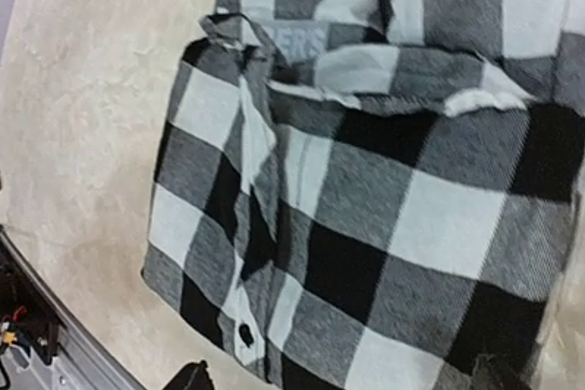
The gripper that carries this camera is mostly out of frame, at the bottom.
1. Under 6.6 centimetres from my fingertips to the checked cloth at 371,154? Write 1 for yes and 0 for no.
0
